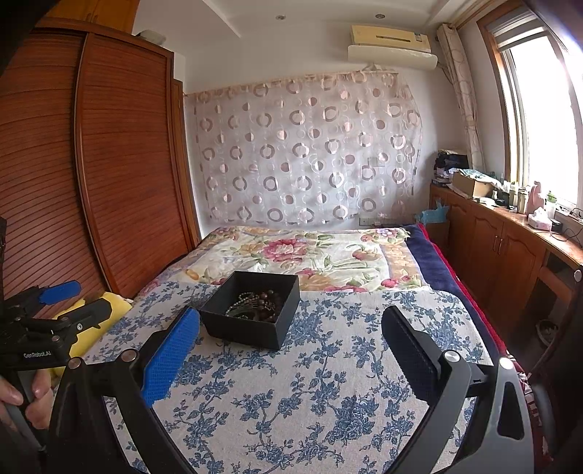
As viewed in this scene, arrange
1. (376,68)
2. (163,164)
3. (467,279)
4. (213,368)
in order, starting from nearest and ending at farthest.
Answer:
(213,368), (163,164), (467,279), (376,68)

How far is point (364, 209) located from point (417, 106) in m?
1.211

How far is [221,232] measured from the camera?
60.34 inches

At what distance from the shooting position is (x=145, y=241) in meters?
1.028

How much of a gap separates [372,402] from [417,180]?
2.188m

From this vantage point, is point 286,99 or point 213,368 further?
point 286,99

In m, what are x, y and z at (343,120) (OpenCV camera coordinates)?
(0.487, -1.155, 1.792)

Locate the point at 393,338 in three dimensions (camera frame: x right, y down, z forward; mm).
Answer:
(47, 42, 88)

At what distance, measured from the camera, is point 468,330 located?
0.857ft

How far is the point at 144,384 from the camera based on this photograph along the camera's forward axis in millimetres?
55

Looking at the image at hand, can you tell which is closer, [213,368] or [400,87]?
[213,368]

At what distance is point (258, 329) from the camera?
288 mm

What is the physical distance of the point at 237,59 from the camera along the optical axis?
1.687 metres

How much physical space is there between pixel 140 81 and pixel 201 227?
1.820 m

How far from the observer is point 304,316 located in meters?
0.367

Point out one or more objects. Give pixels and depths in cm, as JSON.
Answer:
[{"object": "box", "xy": [251, 310], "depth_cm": 37.4}]

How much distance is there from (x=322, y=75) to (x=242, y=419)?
2.336 metres

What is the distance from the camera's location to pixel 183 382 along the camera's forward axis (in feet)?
0.803
